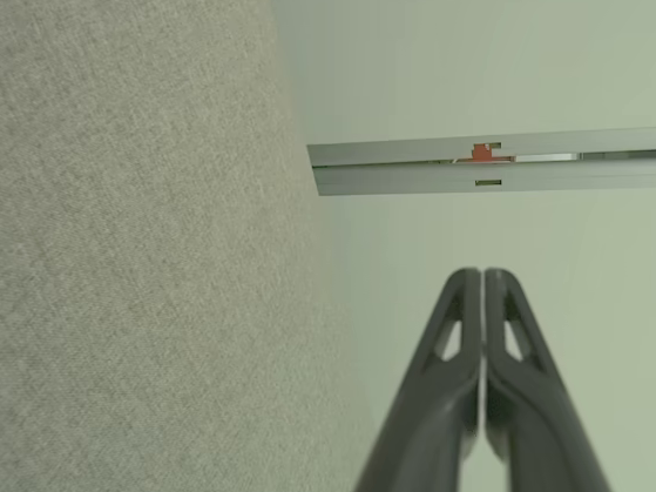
### How far does the spot at pixel (115, 415) lie from the point of view of this shot? In centimeters, please. Tell me briefly.
About 22.5 centimeters from the camera.

### Taking 11 centimeters as the threshold, is the spot at pixel (99, 168) beyond it from the camera?
Yes.

### The spot at pixel (45, 160) or the spot at pixel (175, 214): which one is farther away from the camera? Answer in a sentence.
The more distant is the spot at pixel (175, 214).

### Estimate the distance from the camera to the spot at pixel (291, 314). In centimeters, please. Answer in a sentence.
Its depth is about 37.5 centimeters.

### What is the distance between the camera and the spot at pixel (58, 120)? In centimeters, please. Answer in a sentence.
The depth is 20.8 centimeters.

### Tell me the distance from the viewpoint to the spot at pixel (95, 471). In centimeters, please. Tell me briefly.
Maybe 21.6 centimeters.

